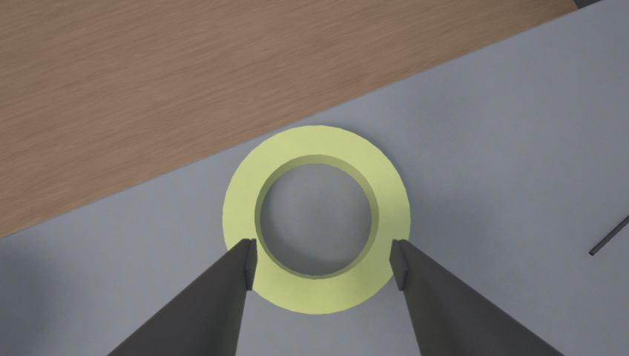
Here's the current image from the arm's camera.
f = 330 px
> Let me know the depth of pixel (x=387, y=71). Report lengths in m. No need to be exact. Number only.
1.19
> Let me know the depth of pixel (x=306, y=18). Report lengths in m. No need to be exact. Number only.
1.22
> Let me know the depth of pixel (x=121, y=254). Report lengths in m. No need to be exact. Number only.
0.22
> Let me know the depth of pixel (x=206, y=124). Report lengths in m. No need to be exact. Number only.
1.14
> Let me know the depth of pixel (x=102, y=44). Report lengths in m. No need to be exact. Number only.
1.19
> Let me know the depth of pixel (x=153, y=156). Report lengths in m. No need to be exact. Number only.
1.11
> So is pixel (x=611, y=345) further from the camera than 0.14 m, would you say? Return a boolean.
true
